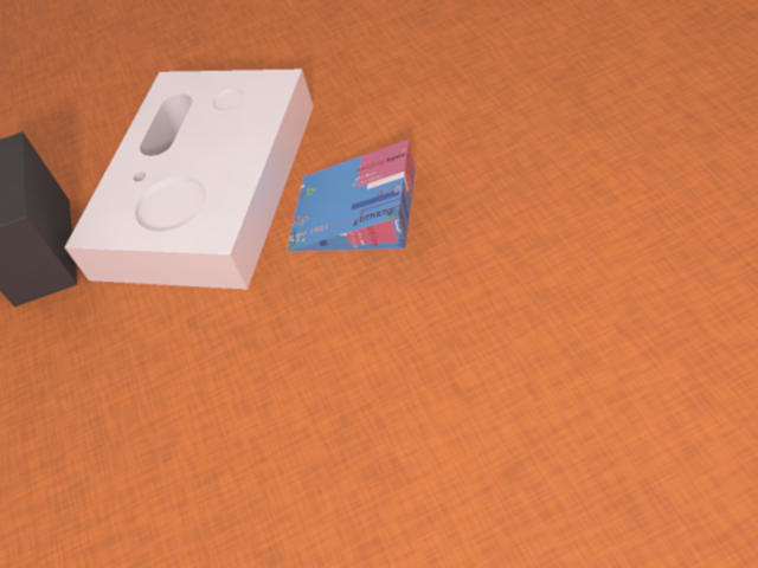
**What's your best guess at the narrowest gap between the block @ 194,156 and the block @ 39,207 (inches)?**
0.3

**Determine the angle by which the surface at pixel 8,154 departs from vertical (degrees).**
90

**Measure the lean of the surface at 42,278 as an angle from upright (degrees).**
0

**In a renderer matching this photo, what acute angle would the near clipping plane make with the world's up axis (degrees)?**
51

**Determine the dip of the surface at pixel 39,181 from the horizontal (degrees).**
90

